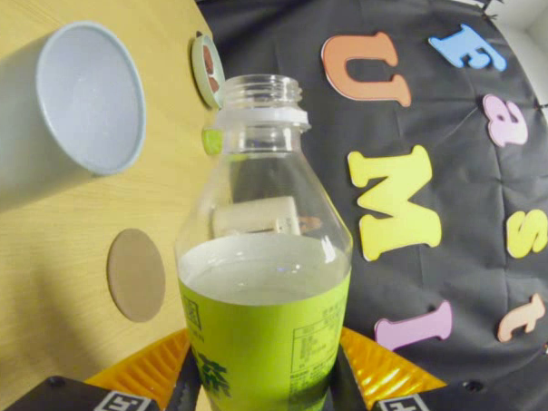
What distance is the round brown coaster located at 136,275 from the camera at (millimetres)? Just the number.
290
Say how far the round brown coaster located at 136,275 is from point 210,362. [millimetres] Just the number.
237
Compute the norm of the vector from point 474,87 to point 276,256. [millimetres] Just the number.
1222
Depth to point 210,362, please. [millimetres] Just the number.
92
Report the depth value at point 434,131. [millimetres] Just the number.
848
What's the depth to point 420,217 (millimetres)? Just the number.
829
